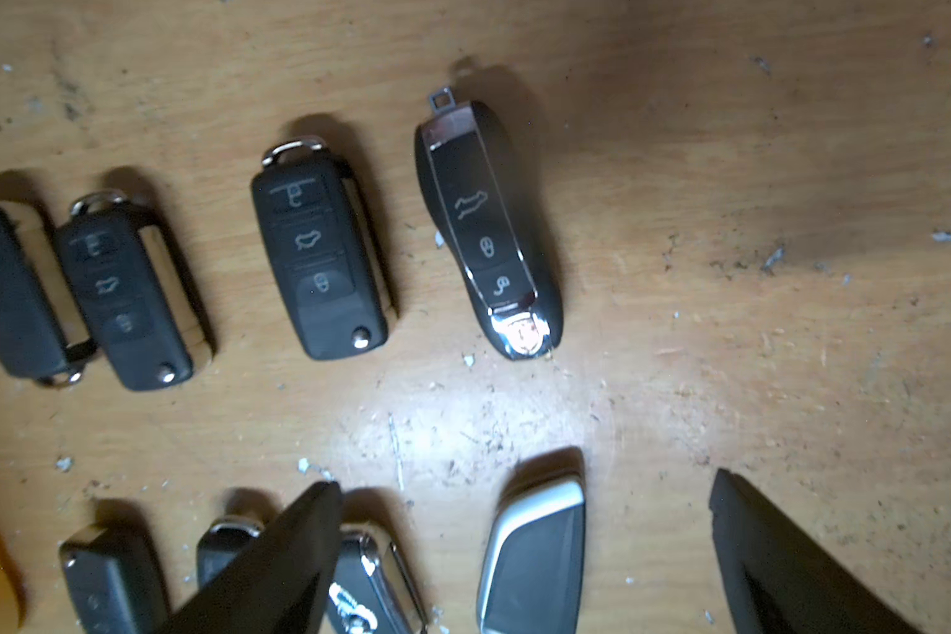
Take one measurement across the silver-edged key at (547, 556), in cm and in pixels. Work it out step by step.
Real size ≈ 3.6 cm
Edge pixels: (486, 552), (583, 559)
Size in the image = √((583 - 486)² + (559 - 552)²) = 97 px
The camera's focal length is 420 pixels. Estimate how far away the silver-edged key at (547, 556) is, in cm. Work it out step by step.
Distance = focal length × real size / size in the image = 420 × 3.6 / 97 = 15.6 cm
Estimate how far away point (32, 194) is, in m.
0.158
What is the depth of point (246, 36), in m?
0.136
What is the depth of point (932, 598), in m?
0.155
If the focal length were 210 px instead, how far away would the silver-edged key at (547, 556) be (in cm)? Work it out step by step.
Distance = focal length × real size / size in the image = 210 × 3.6 / 97 = 7.8 cm
